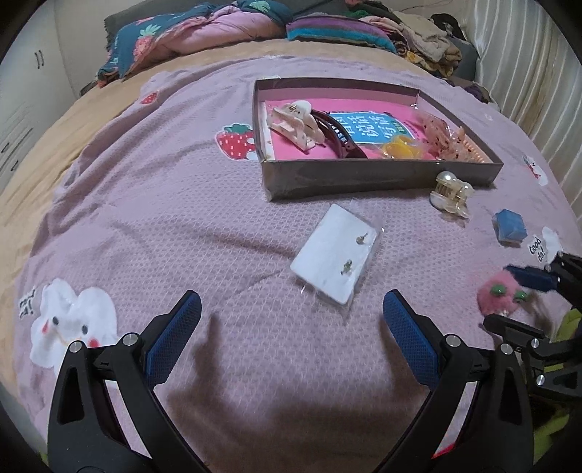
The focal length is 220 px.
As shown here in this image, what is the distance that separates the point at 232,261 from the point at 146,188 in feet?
0.448

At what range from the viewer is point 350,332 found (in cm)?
12.2

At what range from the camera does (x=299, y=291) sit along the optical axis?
13.6cm

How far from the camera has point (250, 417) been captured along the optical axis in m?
0.092

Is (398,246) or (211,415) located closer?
(211,415)

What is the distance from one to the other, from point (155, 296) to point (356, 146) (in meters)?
0.199

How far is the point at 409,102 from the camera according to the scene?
32.5 cm

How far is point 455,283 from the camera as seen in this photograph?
5.36 inches

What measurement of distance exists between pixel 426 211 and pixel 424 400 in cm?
15.6

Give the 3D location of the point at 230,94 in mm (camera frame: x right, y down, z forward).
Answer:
(-99, -227, 308)

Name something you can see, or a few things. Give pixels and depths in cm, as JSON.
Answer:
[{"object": "white earring card", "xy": [333, 252], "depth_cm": 13.9}, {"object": "brown tray", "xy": [378, 178], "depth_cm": 17.5}]

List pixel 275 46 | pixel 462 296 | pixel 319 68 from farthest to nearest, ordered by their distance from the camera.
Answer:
1. pixel 275 46
2. pixel 319 68
3. pixel 462 296

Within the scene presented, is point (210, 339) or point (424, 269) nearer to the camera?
point (210, 339)

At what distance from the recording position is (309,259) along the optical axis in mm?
134

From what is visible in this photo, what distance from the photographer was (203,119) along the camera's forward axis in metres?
0.257

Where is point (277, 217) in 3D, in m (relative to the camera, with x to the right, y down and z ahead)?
(-0.010, -0.012, 0.170)

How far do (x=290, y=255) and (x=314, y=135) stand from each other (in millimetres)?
137

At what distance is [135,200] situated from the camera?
186 mm
